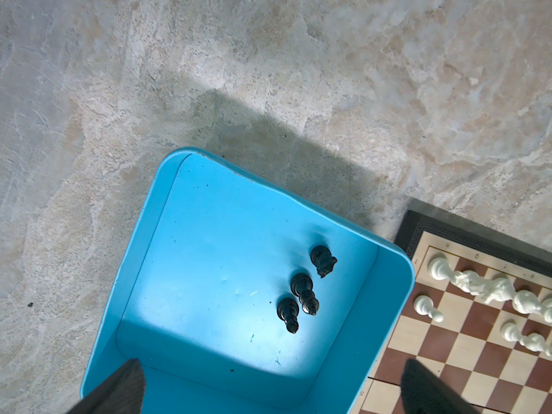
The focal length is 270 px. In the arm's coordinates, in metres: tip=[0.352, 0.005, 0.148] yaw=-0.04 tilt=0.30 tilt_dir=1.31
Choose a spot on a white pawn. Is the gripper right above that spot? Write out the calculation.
White pawn: at (422, 304)
Where the gripper would land: (257, 252)
Gap right in the picture ≈ 0.141 m
Gap up in the picture ≈ -0.040 m
Picture right, in the arm's axes = (cos(yaw), sin(yaw)) = (cos(-0.04), sin(-0.04)) = (0.999, -0.040)
Picture up, in the arm's axes = (-sin(yaw), cos(yaw)) = (0.040, 0.999)
Move = gap right × picture right + gap up × picture up = 0.141 × (0.999, -0.040) + (-0.040) × (0.040, 0.999) = (0.139, -0.046) m
New position = tip + move = (0.352, 0.005) + (0.139, -0.046) = (0.491, -0.041) m
Length of the move = √(0.139² + (-0.046)²) = 0.146 m
Lined up (within 0.02 m)? 0.146 ≥ 0.02, so no
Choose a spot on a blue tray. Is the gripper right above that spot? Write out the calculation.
Blue tray: at (249, 385)
Where the gripper would land: (257, 252)
Gap right in the picture ≈ -0.008 m
Gap up in the picture ≈ -0.120 m
Picture right, in the arm's axes = (cos(yaw), sin(yaw)) = (cos(-0.04), sin(-0.04)) = (0.999, -0.040)
Picture up, in the arm's axes = (-sin(yaw), cos(yaw)) = (0.040, 0.999)
Move = gap right × picture right + gap up × picture up = -0.008 × (0.999, -0.040) + (-0.120) × (0.040, 0.999) = (-0.013, -0.120) m
New position = tip + move = (0.352, 0.005) + (-0.013, -0.120) = (0.339, -0.115) m
Length of the move = √((-0.013)² + (-0.120)²) = 0.121 m
Lined up (within 0.02 m)? 0.121 ≥ 0.02, so no
